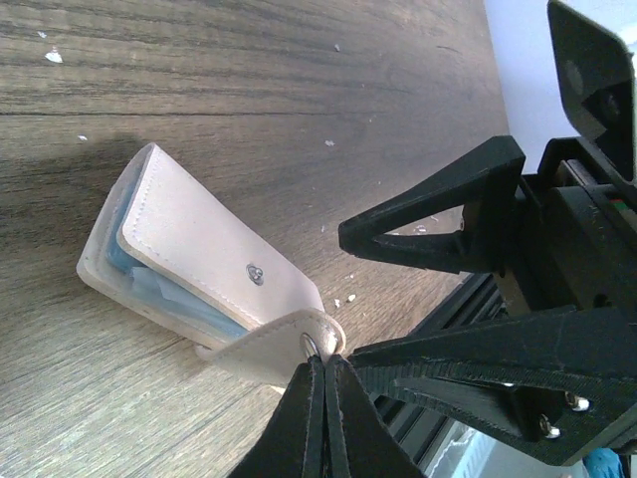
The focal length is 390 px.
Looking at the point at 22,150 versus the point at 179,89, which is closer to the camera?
the point at 22,150

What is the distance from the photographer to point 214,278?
0.416 ft

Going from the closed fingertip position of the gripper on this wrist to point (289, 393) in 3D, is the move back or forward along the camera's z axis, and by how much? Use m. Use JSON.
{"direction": "back", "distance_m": 0.022}

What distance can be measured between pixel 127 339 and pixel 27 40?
11.4 cm

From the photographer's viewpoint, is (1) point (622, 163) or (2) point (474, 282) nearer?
(1) point (622, 163)

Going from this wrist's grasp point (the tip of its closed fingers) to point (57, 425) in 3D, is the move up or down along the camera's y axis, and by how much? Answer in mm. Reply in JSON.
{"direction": "down", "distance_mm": 27}

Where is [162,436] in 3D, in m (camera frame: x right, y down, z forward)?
(-0.065, 0.079, 0.157)

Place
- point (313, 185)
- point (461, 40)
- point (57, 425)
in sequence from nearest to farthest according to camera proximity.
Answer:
1. point (57, 425)
2. point (313, 185)
3. point (461, 40)

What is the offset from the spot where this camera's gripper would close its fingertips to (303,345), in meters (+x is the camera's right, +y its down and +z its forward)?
(-0.005, -0.010, 0.001)

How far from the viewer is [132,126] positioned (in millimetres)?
162

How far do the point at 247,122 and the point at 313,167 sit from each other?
53 mm

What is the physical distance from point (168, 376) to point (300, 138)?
0.499ft

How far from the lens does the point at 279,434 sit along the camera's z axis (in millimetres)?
59

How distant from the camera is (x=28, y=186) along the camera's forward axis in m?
0.133

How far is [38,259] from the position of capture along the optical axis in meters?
0.132

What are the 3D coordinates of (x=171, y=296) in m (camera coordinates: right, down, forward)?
(-0.046, 0.016, 0.119)

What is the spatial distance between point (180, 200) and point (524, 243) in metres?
0.141

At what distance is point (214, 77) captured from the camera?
19.7cm

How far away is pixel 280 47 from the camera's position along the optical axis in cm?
23.7

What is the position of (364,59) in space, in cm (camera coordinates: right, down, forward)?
(3.4, -14.6, 31.0)

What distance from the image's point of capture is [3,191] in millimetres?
127

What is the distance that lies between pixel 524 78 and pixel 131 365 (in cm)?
70.3

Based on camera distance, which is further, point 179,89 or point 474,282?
point 474,282

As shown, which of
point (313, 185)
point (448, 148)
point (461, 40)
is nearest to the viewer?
point (313, 185)

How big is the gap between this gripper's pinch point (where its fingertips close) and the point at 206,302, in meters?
0.049

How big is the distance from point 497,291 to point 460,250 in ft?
0.988

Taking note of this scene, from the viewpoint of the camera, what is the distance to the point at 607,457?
703 mm
